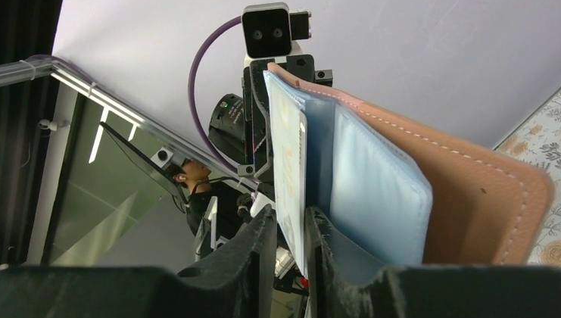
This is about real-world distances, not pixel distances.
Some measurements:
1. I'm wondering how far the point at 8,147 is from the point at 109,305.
343.4 cm.
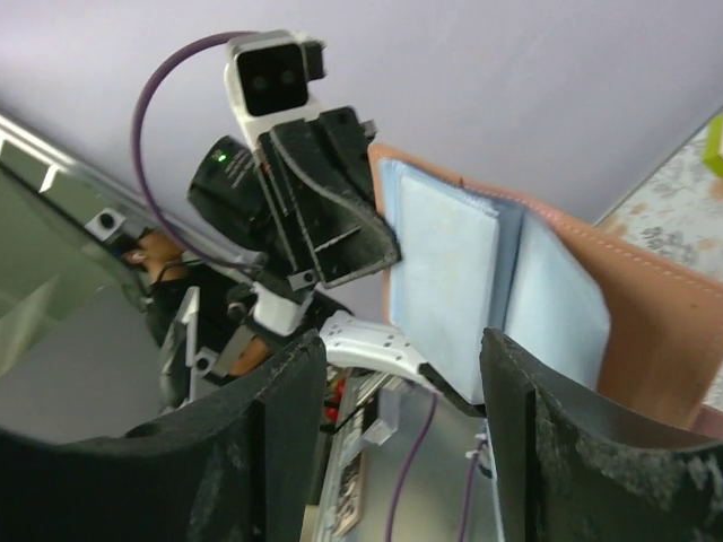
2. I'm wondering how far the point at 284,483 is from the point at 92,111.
81.2 cm.
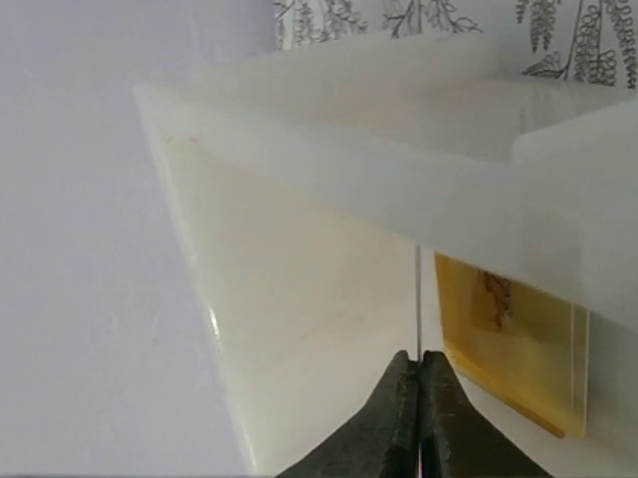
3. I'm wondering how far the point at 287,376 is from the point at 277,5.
14.3 cm.
